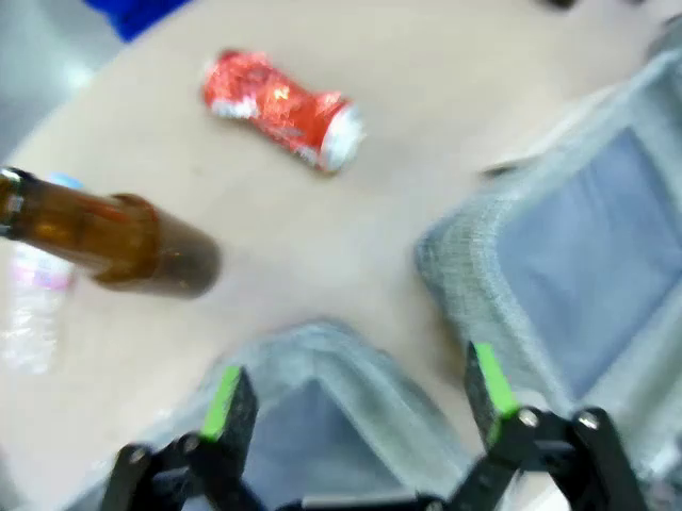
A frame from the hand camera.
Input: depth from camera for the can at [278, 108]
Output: 10 in
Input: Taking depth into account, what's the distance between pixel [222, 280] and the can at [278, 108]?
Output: 5 in
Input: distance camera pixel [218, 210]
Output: 12 in
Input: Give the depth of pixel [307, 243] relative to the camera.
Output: 11 in
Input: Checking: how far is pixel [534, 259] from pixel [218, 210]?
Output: 10 in
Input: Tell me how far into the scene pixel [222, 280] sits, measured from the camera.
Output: 11 in
